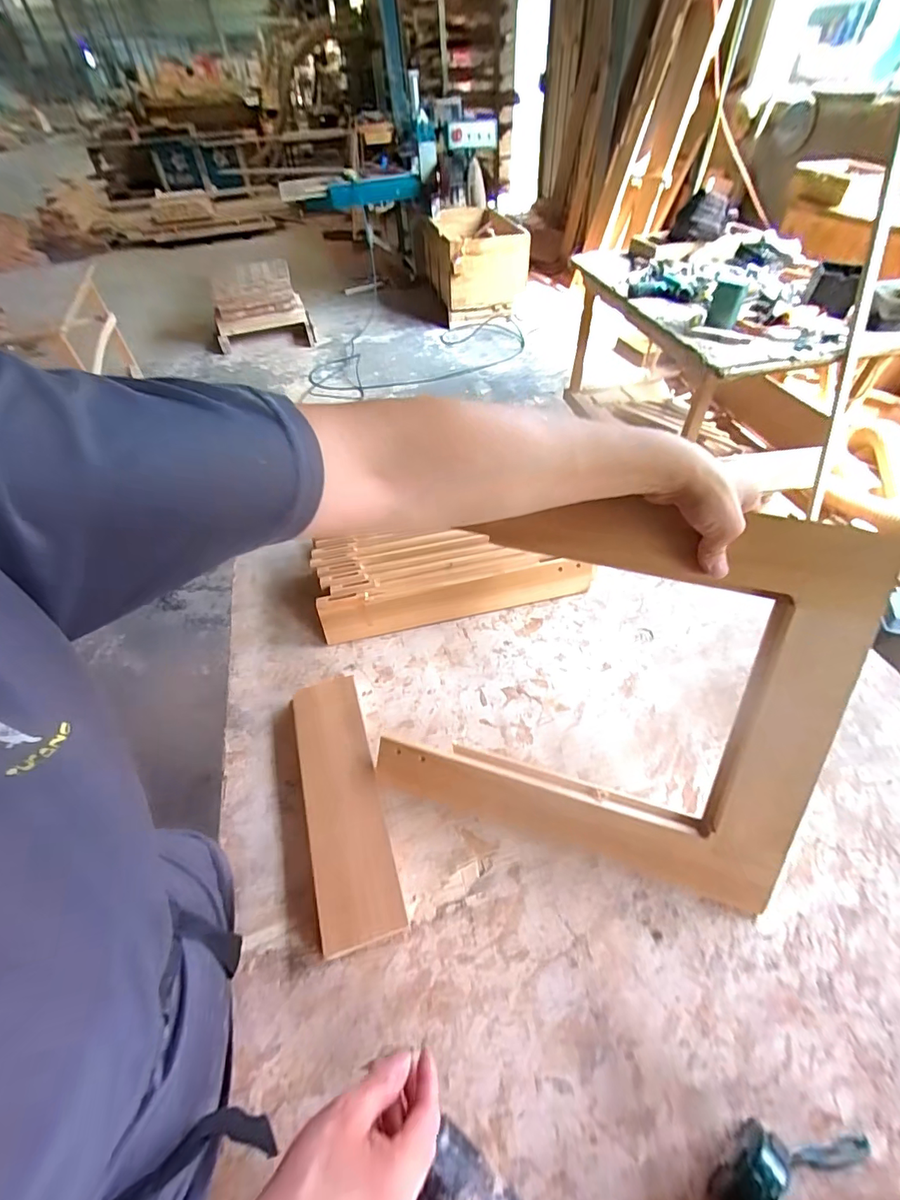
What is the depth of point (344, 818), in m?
0.578
